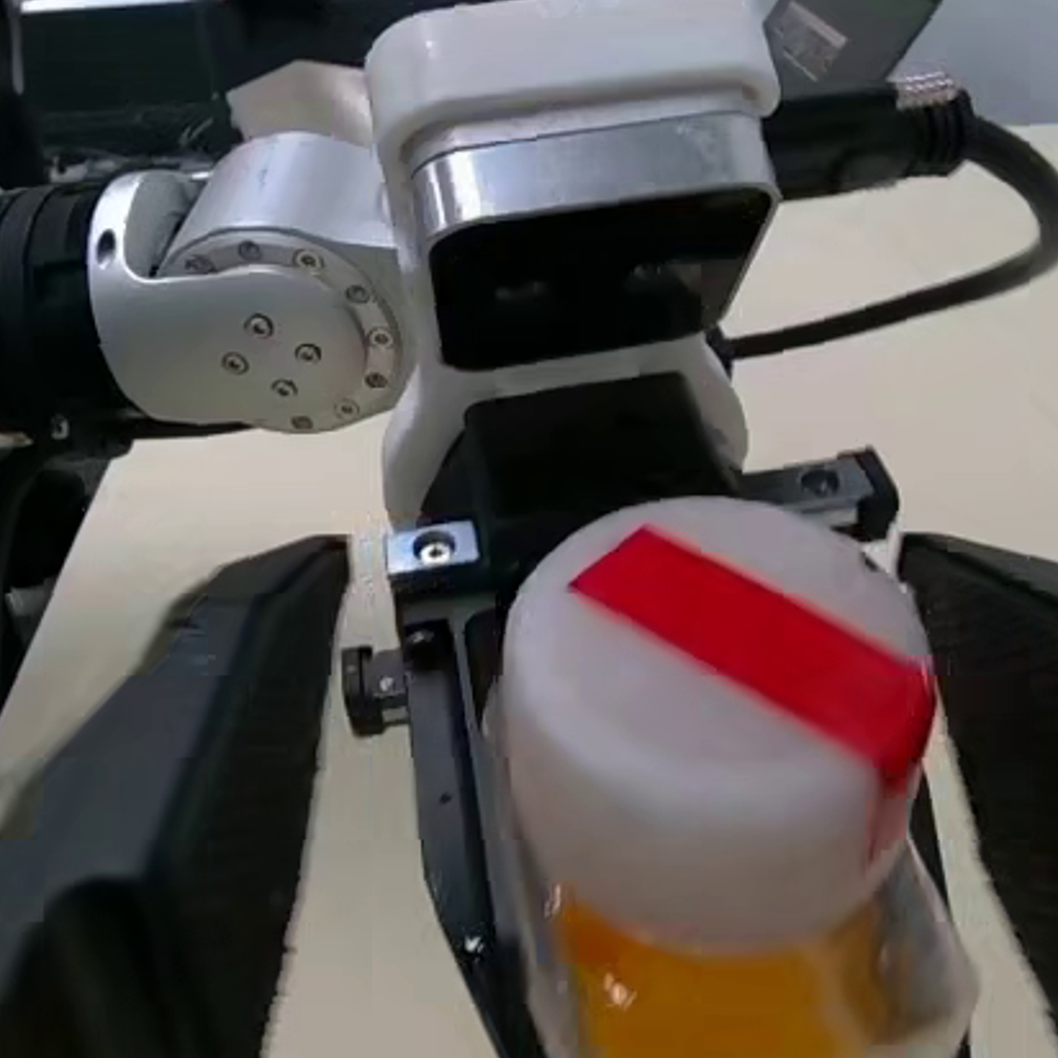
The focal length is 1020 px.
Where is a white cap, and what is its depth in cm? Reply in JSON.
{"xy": [717, 689], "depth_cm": 8.7}
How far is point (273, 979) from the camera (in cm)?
7.3
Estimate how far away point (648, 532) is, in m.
0.10
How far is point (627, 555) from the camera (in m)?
0.10
